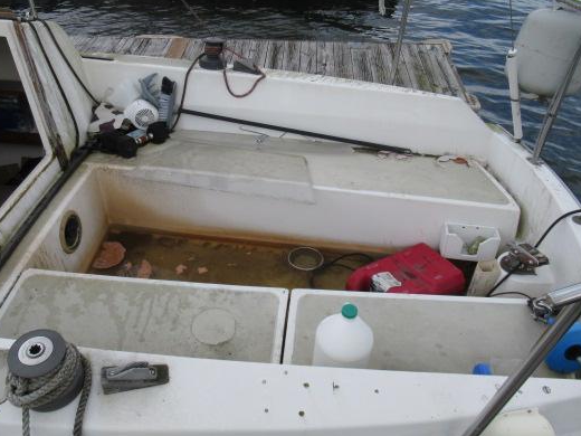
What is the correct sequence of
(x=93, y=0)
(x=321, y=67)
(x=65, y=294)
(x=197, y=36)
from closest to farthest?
(x=65, y=294) < (x=321, y=67) < (x=197, y=36) < (x=93, y=0)

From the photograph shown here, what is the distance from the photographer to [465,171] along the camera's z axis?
3.17 m

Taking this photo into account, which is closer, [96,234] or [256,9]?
[96,234]

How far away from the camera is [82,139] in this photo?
3.04 metres

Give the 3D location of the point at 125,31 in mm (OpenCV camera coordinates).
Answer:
(-3492, -3935, 9879)

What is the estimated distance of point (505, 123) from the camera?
6.18m

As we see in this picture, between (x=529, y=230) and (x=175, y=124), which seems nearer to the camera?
(x=529, y=230)

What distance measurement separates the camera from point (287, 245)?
310 cm

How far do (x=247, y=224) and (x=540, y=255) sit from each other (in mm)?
1664

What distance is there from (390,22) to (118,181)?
9205 mm

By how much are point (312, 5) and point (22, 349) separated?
37.4 feet

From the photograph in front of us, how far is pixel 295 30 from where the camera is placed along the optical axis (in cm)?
1009

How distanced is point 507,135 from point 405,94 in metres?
0.74

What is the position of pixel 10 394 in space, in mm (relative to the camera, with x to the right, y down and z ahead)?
(-790, 497, 1287)

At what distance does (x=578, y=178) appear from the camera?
5294 millimetres

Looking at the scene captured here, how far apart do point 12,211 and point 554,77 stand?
2.85m

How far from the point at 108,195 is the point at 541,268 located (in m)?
2.57

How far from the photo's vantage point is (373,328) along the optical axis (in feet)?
6.56

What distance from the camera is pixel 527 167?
286 cm

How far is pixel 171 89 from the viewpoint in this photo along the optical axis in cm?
324

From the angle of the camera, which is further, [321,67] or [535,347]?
[321,67]

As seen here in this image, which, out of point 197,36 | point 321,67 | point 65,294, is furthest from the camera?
point 197,36

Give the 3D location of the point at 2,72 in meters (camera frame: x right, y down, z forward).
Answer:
(-1.95, -0.99, 3.13)
